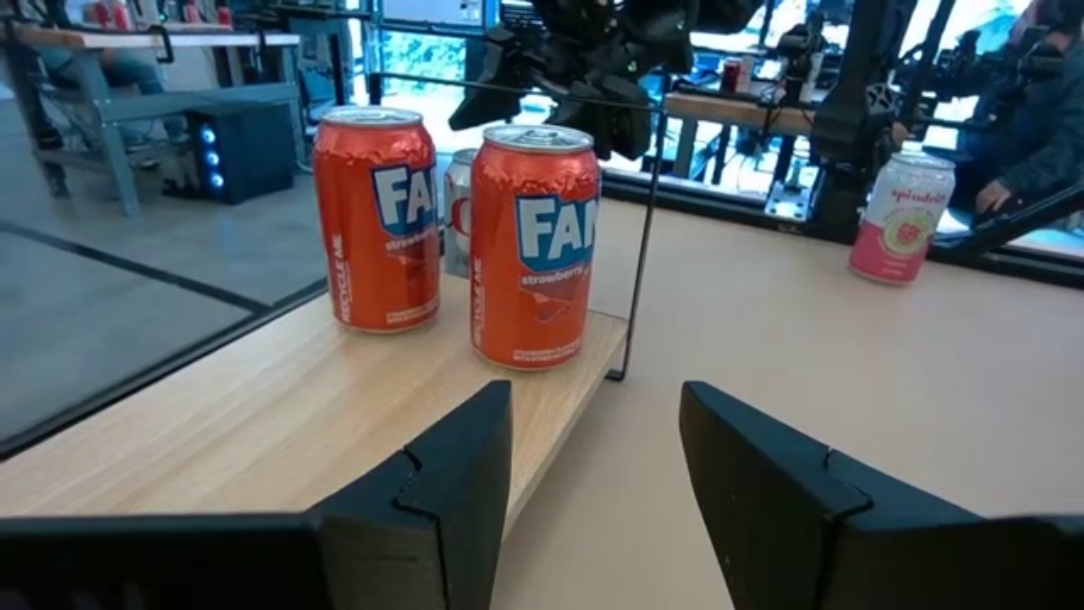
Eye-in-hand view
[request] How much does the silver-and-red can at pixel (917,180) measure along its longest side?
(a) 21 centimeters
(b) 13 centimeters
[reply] b
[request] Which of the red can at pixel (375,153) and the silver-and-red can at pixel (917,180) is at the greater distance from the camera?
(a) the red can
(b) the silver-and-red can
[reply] b
